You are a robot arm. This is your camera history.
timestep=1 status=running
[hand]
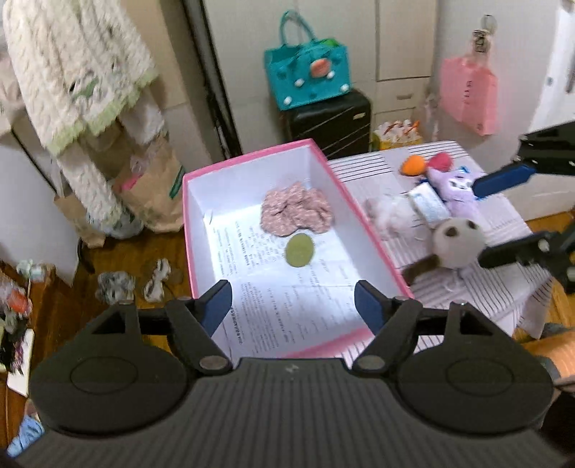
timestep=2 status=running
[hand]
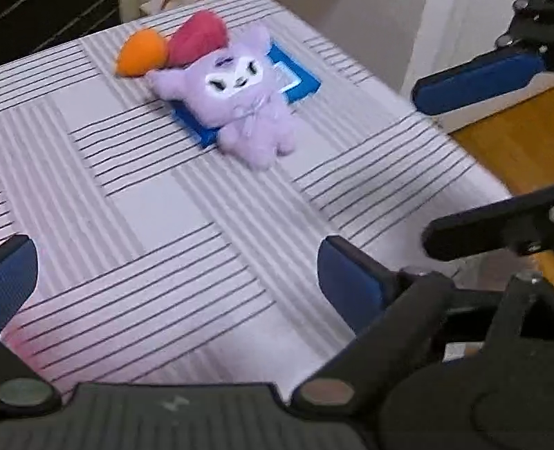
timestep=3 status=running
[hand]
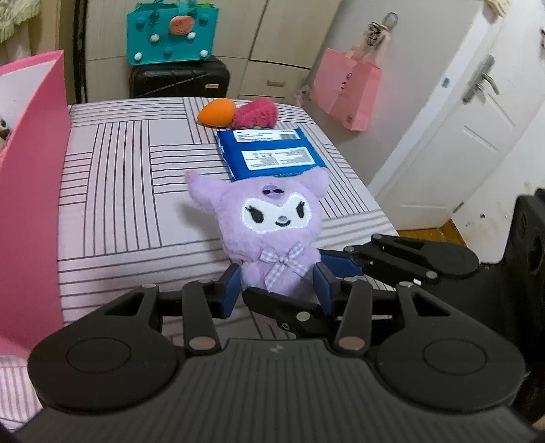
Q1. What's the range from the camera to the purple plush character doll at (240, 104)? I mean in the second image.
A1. 15.1 inches

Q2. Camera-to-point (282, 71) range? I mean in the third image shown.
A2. 43.8 inches

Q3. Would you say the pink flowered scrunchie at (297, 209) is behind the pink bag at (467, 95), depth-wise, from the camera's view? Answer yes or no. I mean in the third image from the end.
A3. No

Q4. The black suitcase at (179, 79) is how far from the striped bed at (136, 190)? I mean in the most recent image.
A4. 26.5 inches

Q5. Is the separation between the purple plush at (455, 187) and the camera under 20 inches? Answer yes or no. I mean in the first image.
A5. Yes

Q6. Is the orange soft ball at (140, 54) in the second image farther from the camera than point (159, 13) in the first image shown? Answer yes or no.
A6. No

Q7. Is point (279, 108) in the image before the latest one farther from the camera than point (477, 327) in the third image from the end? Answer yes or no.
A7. Yes

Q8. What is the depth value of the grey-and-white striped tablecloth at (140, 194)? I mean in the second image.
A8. 14.7 inches

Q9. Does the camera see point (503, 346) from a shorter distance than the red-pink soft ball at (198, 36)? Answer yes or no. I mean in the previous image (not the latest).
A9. Yes

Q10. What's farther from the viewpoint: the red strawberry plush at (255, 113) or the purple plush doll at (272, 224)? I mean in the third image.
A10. The red strawberry plush

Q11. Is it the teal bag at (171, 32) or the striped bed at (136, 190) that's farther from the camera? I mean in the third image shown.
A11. The teal bag

